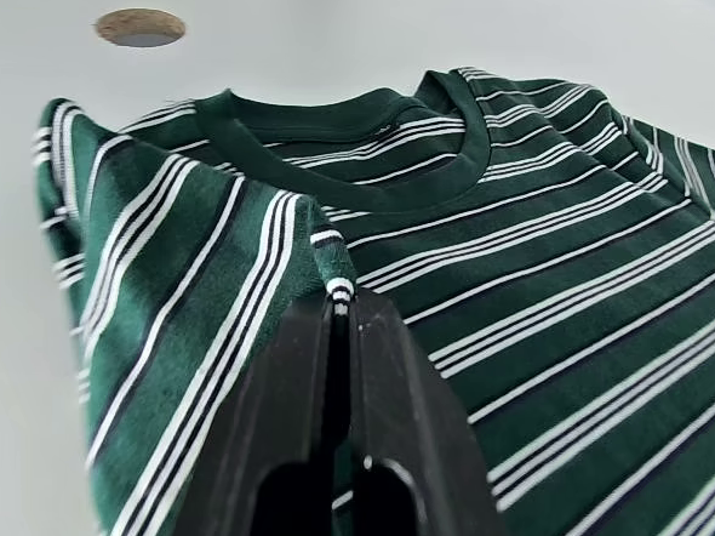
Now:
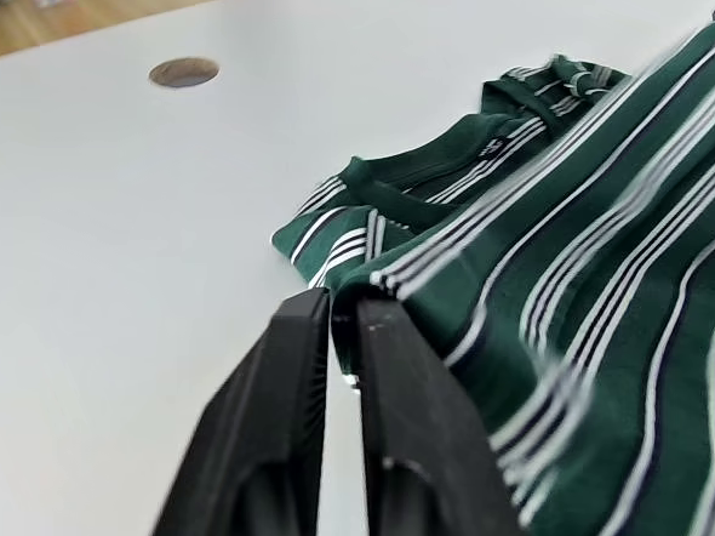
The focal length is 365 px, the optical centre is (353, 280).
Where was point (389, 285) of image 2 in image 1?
moved
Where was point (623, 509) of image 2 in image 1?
out of view
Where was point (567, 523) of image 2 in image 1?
moved
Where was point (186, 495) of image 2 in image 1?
on the gripper
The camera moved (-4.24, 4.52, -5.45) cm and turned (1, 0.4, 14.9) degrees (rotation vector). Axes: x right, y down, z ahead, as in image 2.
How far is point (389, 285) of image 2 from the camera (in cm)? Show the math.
Match in image 1: it moved, so can't triangulate
Depth by eye ≈ 9.3 cm
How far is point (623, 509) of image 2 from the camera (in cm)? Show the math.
Match in image 1: out of view, so can't triangulate
Depth by eye ≈ 11.1 cm
